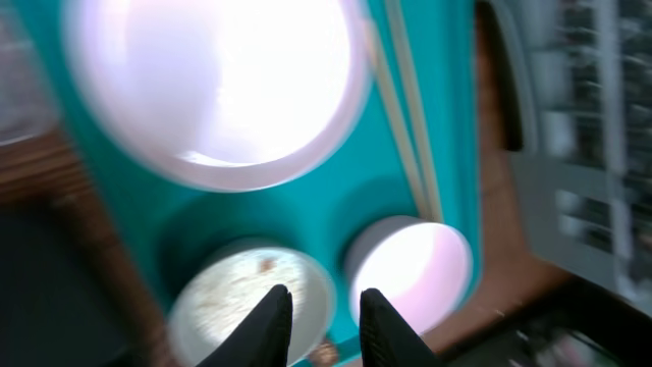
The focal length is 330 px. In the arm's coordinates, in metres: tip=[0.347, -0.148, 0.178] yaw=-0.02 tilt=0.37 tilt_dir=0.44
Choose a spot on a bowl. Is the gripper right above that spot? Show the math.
Bowl: pixel (409, 259)
Where the gripper would land: (250, 165)
Gap right in the image ≈ 0.151 m
Gap up in the image ≈ -0.108 m
Image right, in the arm's axes = (cos(yaw), sin(yaw)) = (cos(-0.02), sin(-0.02)) = (1.000, -0.020)
Image up, in the arm's axes = (-sin(yaw), cos(yaw)) = (0.020, 1.000)
Move = gap right × image right + gap up × image up = 0.151 × (1.000, -0.020) + (-0.108) × (0.020, 1.000) = (0.149, -0.111) m
New position = tip + move = (0.347, -0.148) + (0.149, -0.111) = (0.496, -0.259) m
Distance to move = √(0.149² + (-0.111)²) = 0.186 m
Lined up (within 0.02 m)? 0.186 ≥ 0.02, so no
